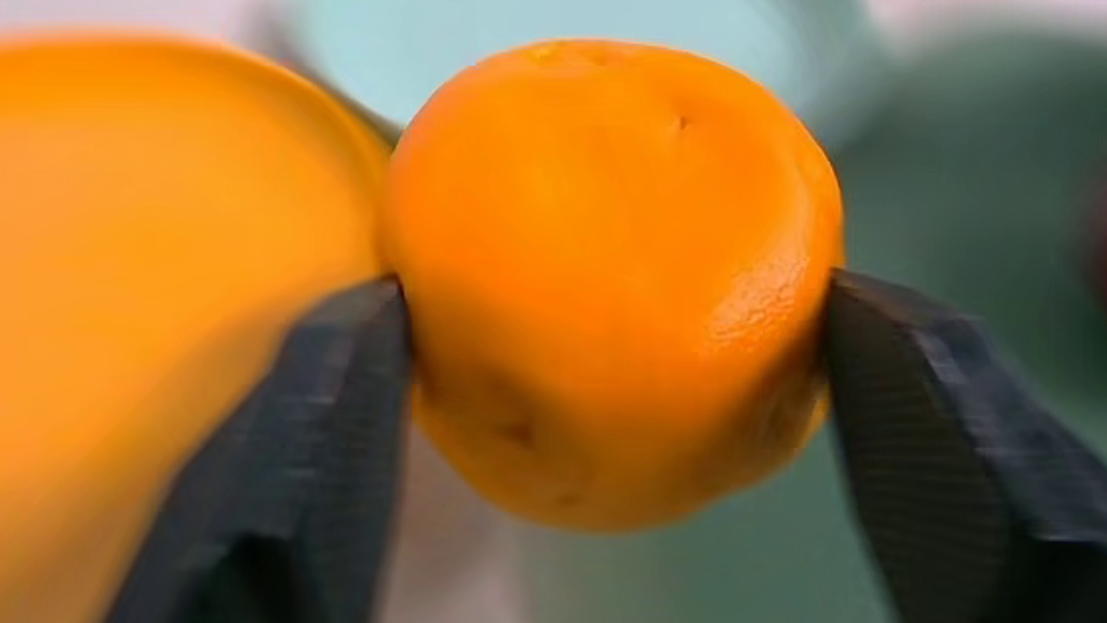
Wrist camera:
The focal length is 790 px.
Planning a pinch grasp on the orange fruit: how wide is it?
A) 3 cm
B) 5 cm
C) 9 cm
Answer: B
